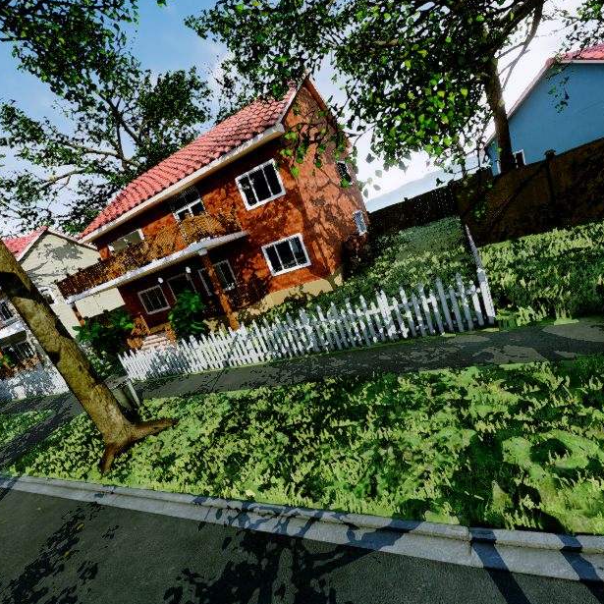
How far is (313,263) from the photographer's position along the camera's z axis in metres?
13.2

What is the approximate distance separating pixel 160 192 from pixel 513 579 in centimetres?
1604

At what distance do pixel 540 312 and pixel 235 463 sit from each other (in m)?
6.09

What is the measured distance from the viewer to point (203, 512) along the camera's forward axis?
4.44 metres

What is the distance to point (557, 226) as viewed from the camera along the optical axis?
10890 millimetres

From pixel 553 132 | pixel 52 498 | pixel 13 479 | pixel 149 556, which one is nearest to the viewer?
pixel 149 556

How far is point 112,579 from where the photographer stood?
387 cm

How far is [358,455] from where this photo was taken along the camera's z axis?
4.32 m

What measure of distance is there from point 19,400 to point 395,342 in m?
19.5

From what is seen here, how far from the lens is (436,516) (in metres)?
3.21

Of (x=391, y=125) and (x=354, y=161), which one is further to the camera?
(x=391, y=125)

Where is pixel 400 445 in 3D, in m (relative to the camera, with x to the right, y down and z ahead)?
(1.33, 1.93, 4.21)

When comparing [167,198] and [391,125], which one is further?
[167,198]

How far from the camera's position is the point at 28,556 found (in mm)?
4831

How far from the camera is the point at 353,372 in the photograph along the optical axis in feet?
21.1

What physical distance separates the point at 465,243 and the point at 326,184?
697 centimetres

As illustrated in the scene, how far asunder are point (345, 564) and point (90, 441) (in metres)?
7.73

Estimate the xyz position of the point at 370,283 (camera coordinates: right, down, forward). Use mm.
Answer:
(2645, -717, 12030)

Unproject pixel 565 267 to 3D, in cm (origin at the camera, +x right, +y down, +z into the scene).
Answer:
(625, -82, 741)

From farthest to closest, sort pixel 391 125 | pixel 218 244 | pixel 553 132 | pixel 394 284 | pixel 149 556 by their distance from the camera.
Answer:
pixel 553 132, pixel 218 244, pixel 394 284, pixel 391 125, pixel 149 556

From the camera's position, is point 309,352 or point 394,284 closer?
point 309,352

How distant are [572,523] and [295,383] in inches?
189

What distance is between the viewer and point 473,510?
123 inches
